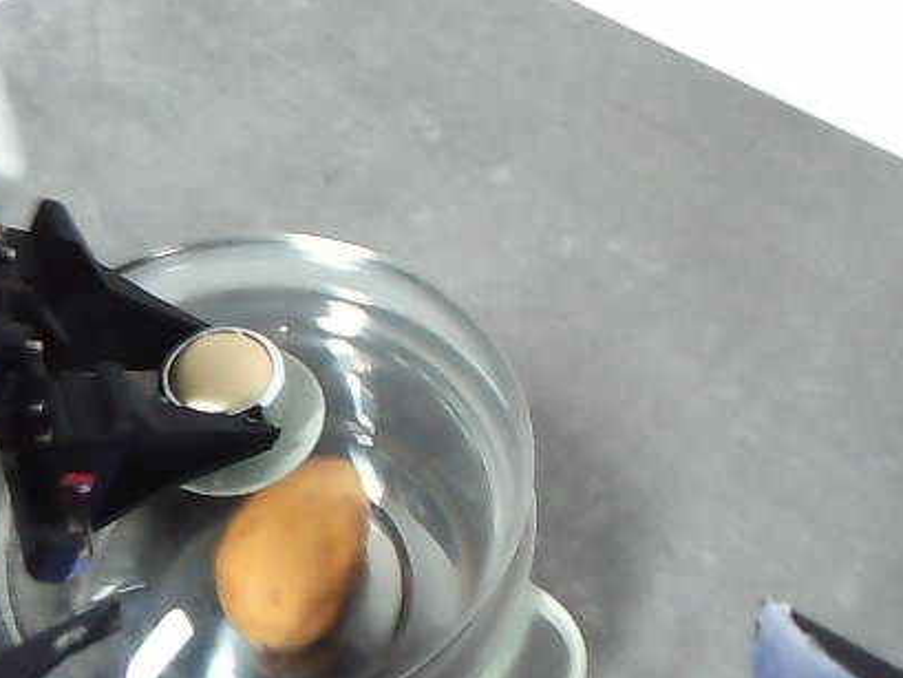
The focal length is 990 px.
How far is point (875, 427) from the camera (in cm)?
59.9
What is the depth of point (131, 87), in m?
0.756
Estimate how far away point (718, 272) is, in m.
0.663
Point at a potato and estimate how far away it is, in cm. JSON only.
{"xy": [296, 539], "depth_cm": 44.0}
